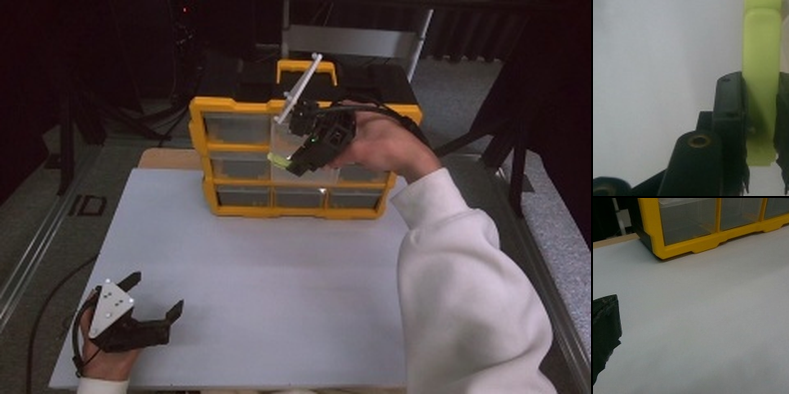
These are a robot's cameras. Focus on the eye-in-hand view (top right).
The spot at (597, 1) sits 39.9 centimeters from the camera.
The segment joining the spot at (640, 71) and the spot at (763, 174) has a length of 21.5 centimeters.
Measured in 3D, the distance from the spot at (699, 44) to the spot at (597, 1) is 14.9 centimeters.
